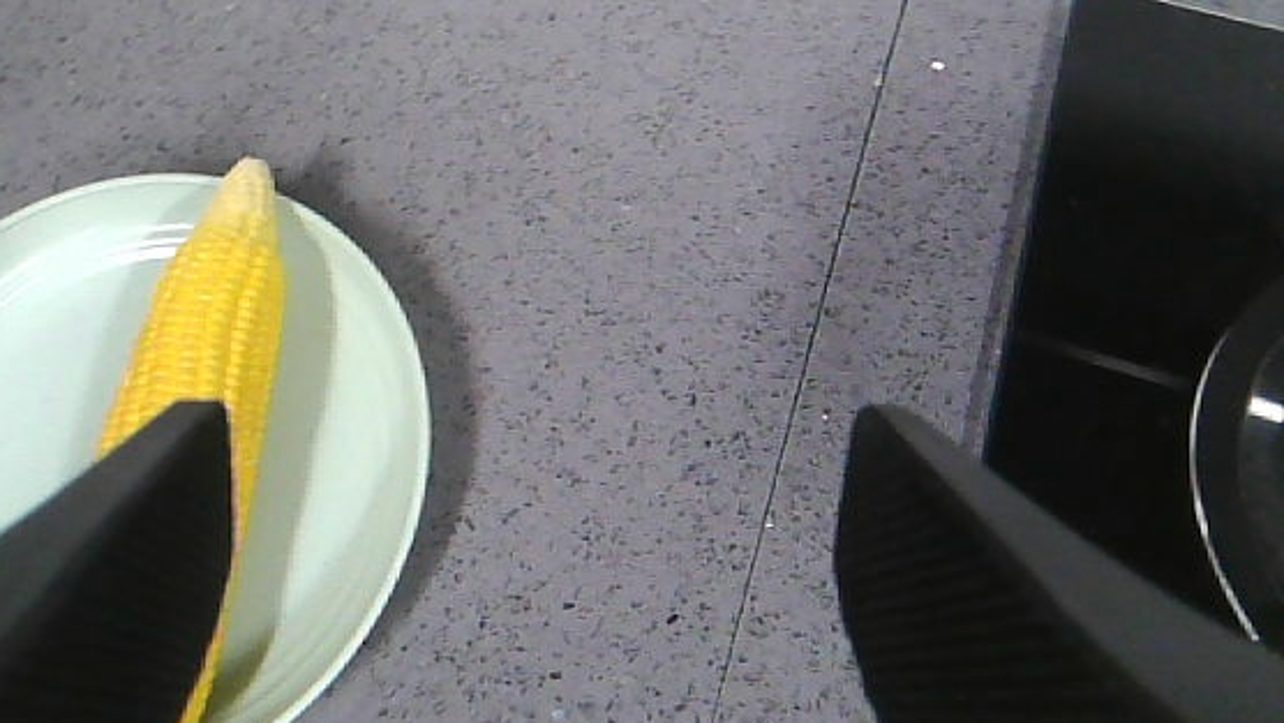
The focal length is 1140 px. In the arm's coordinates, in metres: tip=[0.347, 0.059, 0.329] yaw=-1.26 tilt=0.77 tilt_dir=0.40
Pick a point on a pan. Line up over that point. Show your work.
Pan: pixel (1243, 481)
Where the gripper would land: (597, 617)
Gap right in the image ≈ 0.196 m
Gap up in the image ≈ 0.041 m
Image right, in the arm's axes = (cos(yaw), sin(yaw)) = (cos(-1.26), sin(-1.26)) = (0.306, -0.952)
Image up, in the arm's axes = (-sin(yaw), cos(yaw)) = (0.952, 0.306)
Move = gap right · image right + gap up · image up = 0.196 · (0.306, -0.952) + 0.041 · (0.952, 0.306) = (0.099, -0.174) m
Target = tip + move = (0.347, 0.059) + (0.099, -0.174) = (0.446, -0.115) m
Length of the move = √(0.099² + (-0.174)²) = 0.200 m
Lined up to begin with (within 0.02 m)? 0.200 ≥ 0.02, so no
